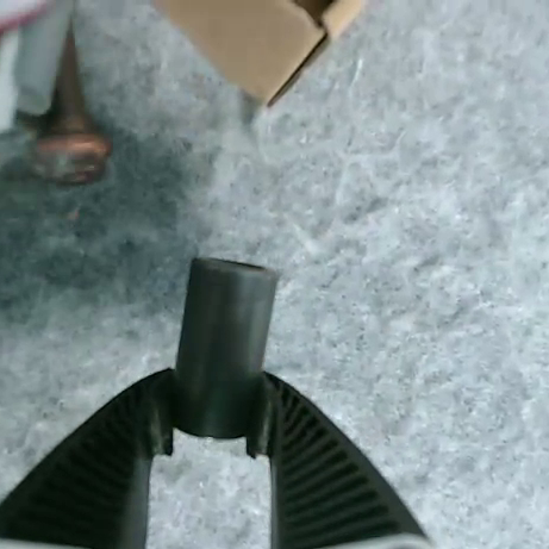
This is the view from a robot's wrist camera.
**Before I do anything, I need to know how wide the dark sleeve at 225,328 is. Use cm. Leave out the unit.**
1.8

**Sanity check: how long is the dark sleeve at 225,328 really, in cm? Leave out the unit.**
3.8

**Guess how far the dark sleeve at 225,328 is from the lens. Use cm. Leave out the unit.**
11.2

